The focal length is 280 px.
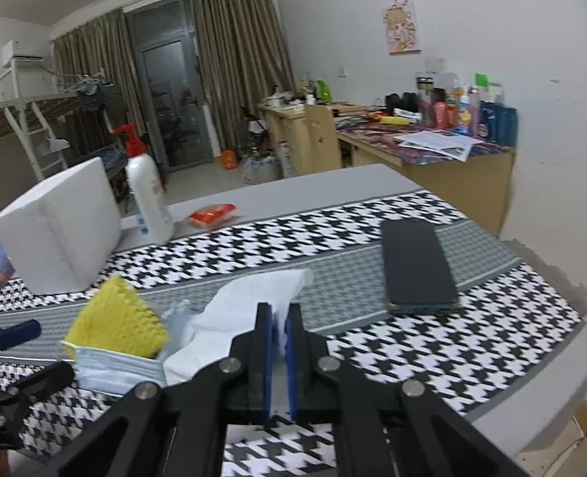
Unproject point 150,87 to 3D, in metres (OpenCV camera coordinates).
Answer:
(-1.992, -2.147, 3.075)

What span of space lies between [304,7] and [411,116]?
85.38 inches

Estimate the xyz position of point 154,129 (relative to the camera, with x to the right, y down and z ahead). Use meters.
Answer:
(-1.963, -1.577, 3.349)

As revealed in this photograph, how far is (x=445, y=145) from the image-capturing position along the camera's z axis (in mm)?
715

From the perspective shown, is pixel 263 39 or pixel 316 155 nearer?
pixel 316 155

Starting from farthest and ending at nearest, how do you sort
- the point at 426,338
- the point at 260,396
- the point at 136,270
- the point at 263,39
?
the point at 263,39, the point at 136,270, the point at 426,338, the point at 260,396

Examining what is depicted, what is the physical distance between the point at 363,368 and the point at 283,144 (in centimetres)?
252.9

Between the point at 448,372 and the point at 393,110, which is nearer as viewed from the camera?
the point at 448,372

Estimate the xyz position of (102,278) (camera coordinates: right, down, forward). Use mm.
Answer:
(-291, 62, 346)

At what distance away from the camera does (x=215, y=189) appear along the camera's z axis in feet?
9.182

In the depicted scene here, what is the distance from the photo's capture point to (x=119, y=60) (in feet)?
8.415

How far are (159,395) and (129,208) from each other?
3.199 metres

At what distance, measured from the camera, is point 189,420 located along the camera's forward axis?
0.053 meters

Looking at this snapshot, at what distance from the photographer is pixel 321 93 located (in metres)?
2.373

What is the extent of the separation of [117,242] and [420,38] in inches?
58.42

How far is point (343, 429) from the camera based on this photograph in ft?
0.178

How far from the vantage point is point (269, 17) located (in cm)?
283.9

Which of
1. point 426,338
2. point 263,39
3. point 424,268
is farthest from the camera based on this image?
point 263,39

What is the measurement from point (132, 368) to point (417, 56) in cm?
156.5

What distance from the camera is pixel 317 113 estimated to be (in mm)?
1084

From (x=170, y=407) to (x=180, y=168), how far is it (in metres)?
4.188

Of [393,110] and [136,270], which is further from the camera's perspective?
[393,110]

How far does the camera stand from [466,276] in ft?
0.871
